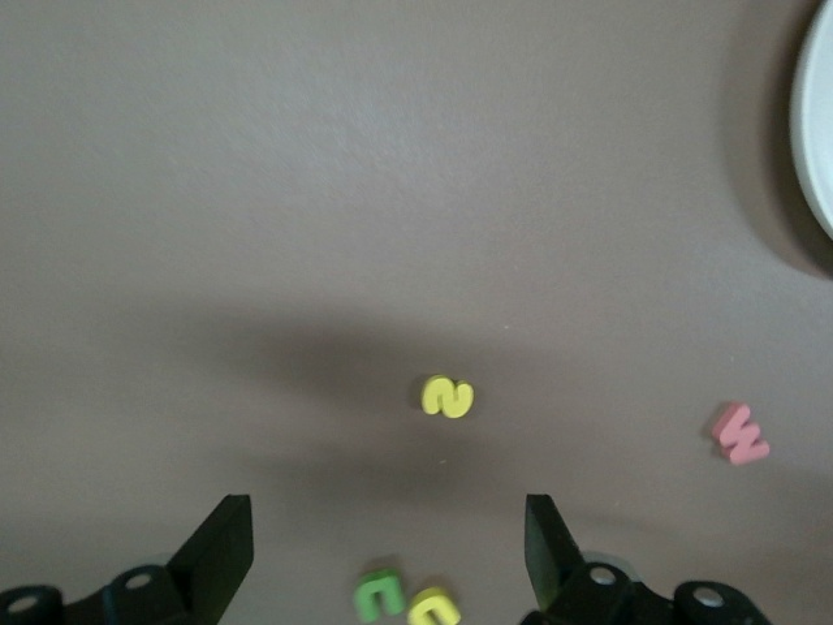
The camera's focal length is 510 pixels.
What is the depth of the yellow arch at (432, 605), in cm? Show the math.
Real size: about 2.5 cm
Edge pixels: (410, 605), (454, 605)
Size in pixels = 454 - 410 = 44 px
Depth = focal length * real size / size in pixels = 510 * 2.5 / 44 = 29.0 cm
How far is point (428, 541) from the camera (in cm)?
27.7
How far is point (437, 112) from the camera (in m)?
0.241
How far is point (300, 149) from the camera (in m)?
0.235
